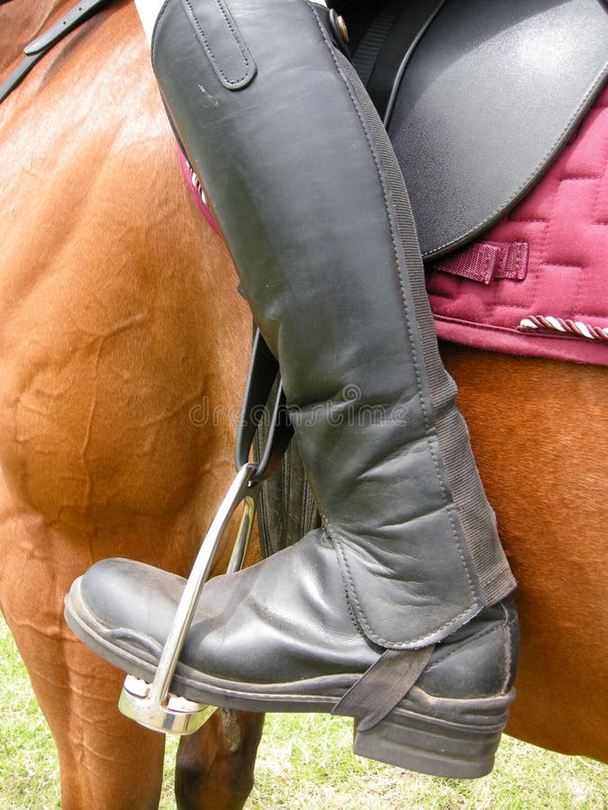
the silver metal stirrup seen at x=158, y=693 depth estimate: 66.4 cm
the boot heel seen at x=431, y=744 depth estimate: 65.2 cm
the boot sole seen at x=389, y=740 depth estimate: 65.2 cm
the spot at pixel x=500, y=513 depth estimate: 65.9 cm
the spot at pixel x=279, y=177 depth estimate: 62.7 cm
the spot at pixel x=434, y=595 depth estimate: 63.6 cm
